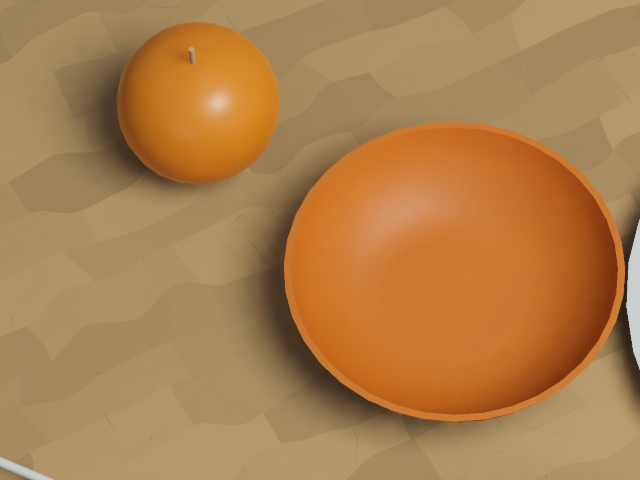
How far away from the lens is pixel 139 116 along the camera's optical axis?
44.63 inches

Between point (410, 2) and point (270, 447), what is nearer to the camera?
point (270, 447)

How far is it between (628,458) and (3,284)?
27.9 centimetres

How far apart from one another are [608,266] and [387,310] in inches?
3.78

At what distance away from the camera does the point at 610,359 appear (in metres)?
1.13

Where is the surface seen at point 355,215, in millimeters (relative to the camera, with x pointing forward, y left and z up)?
(1151, -15, 11)

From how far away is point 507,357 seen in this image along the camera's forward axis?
1127mm

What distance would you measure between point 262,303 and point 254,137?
72 millimetres

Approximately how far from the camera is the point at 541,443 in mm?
1111

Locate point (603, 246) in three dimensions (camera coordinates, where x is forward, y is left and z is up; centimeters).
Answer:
(112.6, -12.0, -0.3)

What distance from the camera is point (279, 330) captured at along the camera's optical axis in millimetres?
1140

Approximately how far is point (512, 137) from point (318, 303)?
11.1 centimetres

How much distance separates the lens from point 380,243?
1153 millimetres

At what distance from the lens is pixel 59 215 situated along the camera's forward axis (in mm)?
1171

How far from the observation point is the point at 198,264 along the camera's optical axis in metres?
1.16

